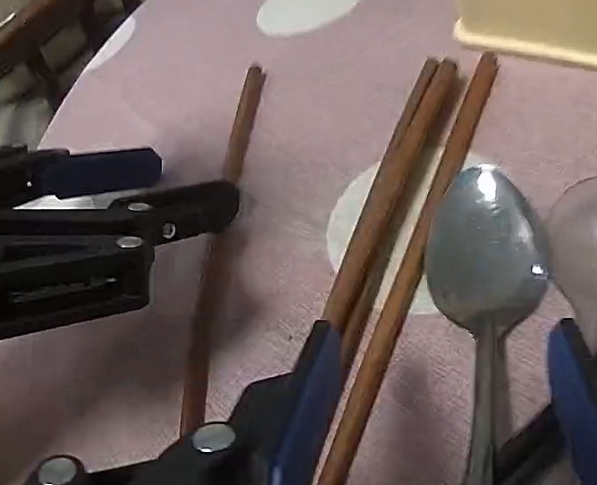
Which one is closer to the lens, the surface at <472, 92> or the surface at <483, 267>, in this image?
The surface at <483, 267>.
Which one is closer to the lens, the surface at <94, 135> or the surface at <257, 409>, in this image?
The surface at <257, 409>.
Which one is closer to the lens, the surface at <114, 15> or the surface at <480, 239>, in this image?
The surface at <480, 239>.
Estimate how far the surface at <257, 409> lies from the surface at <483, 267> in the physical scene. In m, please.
0.091m.
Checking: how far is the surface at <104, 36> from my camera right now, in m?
0.586m.
